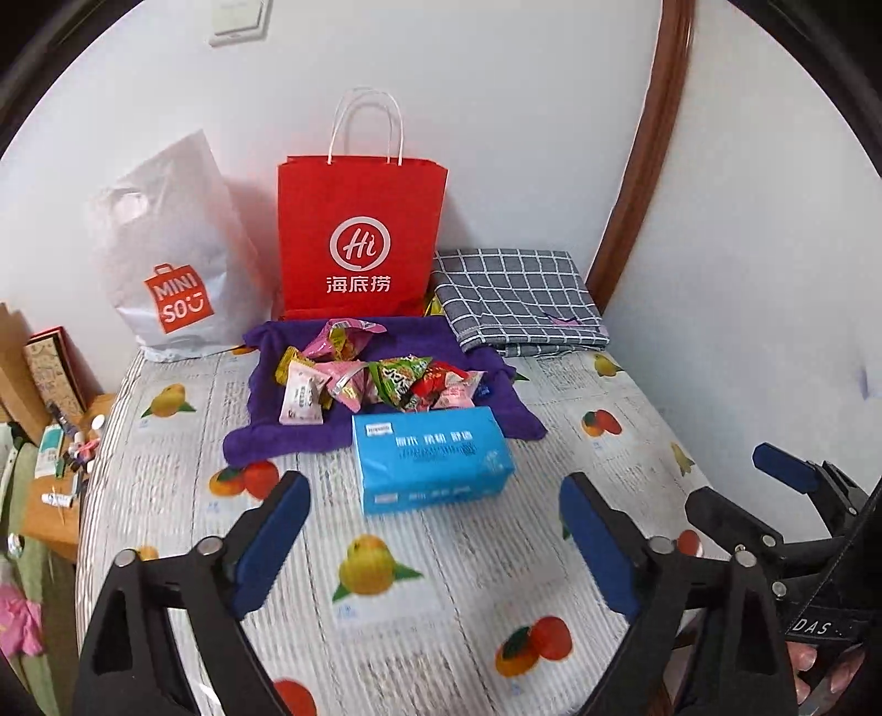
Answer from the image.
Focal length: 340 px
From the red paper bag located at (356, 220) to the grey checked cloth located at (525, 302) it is thirty-four centimetres.
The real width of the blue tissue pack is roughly ten centimetres.
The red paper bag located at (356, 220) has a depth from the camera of forty-one centimetres.
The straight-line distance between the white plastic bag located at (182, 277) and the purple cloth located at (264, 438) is twenty-five centimetres.
